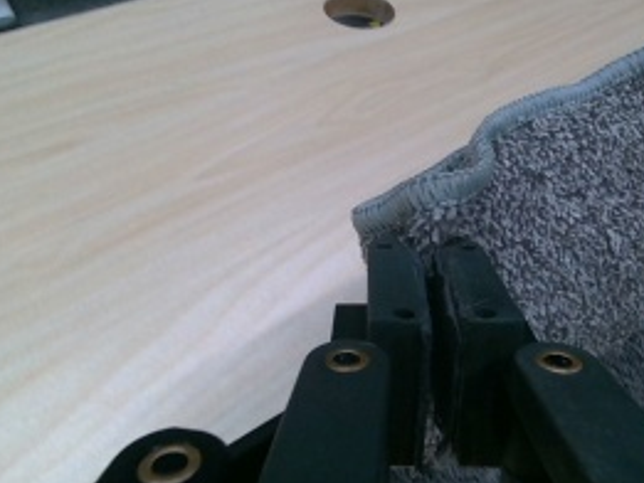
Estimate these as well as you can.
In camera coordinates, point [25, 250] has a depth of 240 millimeters.
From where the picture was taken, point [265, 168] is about 275 millimeters away.
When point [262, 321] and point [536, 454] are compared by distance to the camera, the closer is point [536, 454].
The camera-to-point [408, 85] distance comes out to 325 millimeters.
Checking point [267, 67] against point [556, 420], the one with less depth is point [556, 420].
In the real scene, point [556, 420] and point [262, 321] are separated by 170 millimeters, point to point.
